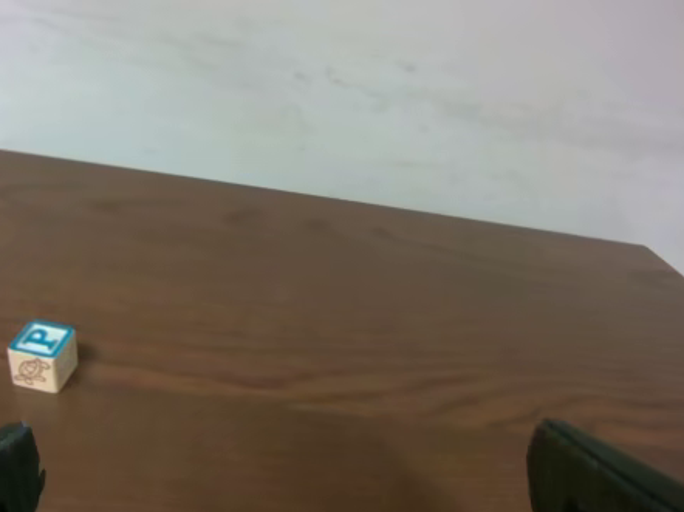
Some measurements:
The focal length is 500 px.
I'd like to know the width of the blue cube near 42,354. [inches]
Roughly 1.7 in
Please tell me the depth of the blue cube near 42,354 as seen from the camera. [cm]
Roughly 29.7 cm
